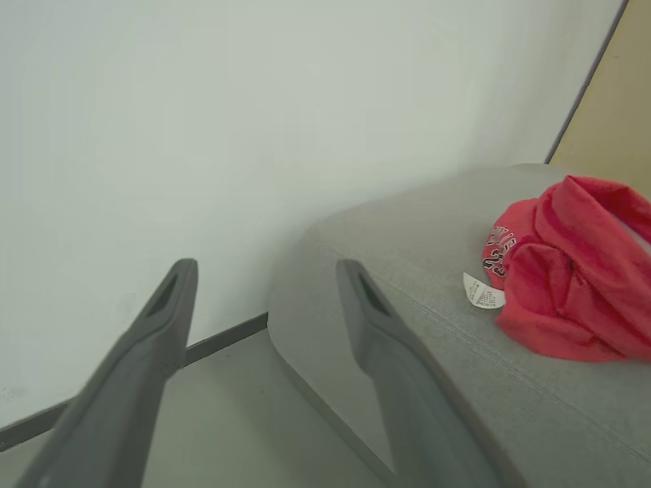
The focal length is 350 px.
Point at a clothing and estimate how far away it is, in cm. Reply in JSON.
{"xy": [590, 293], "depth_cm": 30.6}
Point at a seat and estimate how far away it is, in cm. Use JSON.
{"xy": [532, 416], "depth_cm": 30.7}
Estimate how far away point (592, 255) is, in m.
0.309
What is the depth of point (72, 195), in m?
0.392
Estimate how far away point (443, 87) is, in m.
0.728
